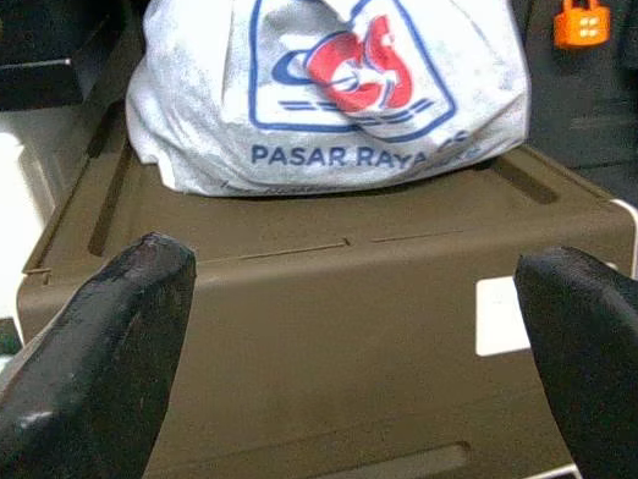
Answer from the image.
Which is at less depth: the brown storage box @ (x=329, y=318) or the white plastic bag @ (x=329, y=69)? the brown storage box
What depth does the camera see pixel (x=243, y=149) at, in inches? approx. 13.8 inches
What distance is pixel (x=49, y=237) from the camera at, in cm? approx. 30.0 centimetres
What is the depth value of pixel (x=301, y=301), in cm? approx. 28.6 centimetres
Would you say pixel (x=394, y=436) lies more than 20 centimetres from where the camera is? yes
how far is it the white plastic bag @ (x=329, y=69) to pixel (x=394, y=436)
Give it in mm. approx. 248 millimetres
